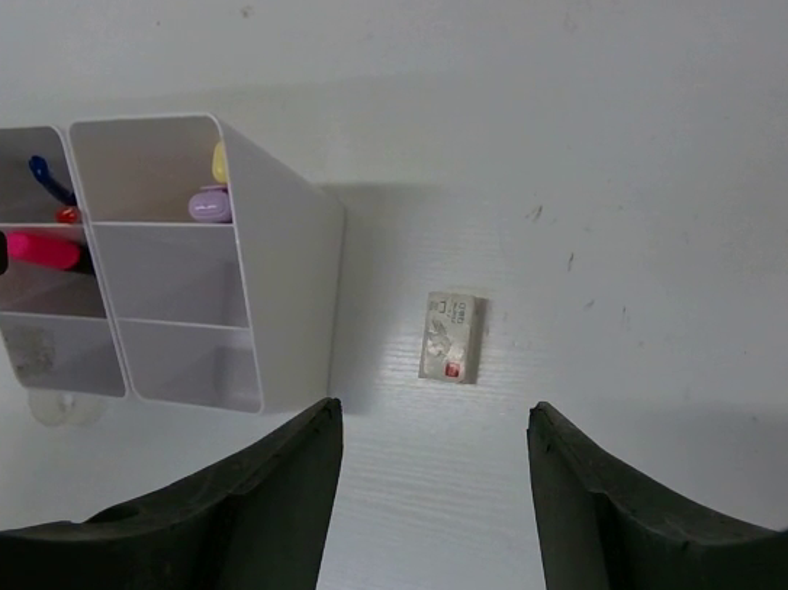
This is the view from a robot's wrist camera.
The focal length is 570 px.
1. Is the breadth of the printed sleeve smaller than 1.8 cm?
no
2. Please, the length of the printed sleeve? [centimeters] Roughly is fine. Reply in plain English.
Estimated 5 cm.
